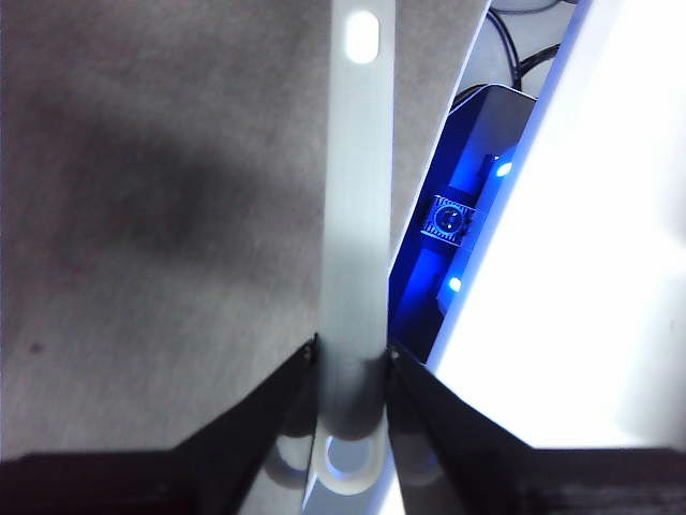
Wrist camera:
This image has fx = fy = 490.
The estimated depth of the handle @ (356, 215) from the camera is 0.117 meters.
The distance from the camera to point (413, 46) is 0.245 meters.
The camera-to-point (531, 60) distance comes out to 1.081 meters.
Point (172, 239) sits 0.245 meters from the camera.
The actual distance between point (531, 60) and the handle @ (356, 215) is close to 1.127 meters.
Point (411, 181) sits 0.249 meters from the camera.
